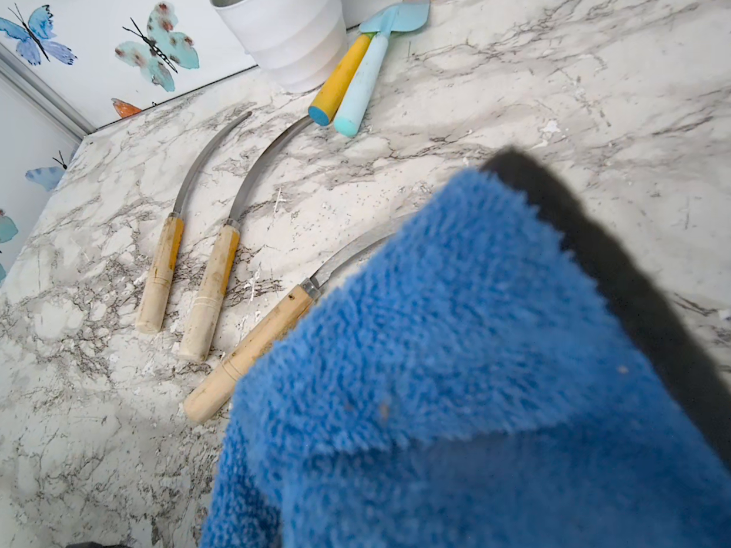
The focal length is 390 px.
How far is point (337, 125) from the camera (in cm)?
38.2
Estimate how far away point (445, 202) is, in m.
0.065
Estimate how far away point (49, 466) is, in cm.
38.1
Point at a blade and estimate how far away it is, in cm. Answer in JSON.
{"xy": [212, 146], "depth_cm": 49.8}
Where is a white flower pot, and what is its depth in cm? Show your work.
Position in the image: (287, 24)
Endpoints: (237, 38), (342, 14)
Size in pixels = sqrt((342 - 237)^2 + (38 - 14)^2) = 108 px
Actual size: about 11.1 cm
Depth = focal length * actual size / size in pixels = 390 * 11.1 / 108 = 40.1 cm
